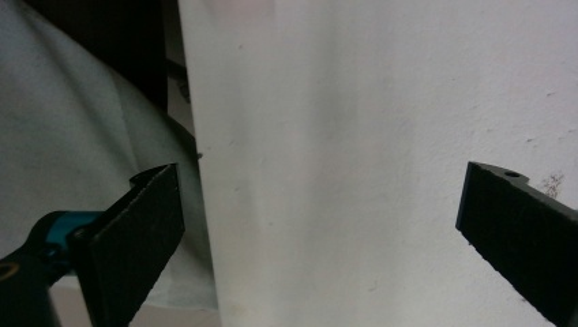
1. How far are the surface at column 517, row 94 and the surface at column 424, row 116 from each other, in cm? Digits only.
5.6
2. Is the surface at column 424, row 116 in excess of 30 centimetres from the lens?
No.
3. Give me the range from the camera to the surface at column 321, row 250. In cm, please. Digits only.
18.0
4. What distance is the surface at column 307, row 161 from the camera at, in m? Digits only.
0.168
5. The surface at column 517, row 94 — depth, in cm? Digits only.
16.9
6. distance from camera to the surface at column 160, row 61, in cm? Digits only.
29.3
